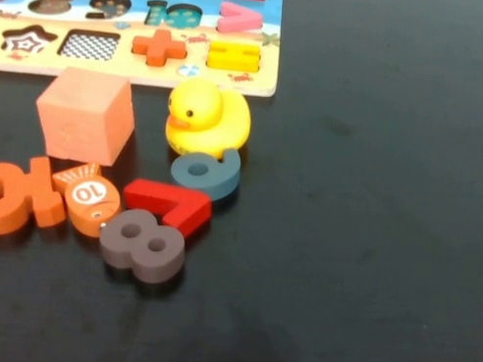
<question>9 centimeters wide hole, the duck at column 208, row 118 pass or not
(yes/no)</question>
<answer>yes</answer>
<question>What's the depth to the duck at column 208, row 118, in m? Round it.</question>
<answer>0.27 meters</answer>
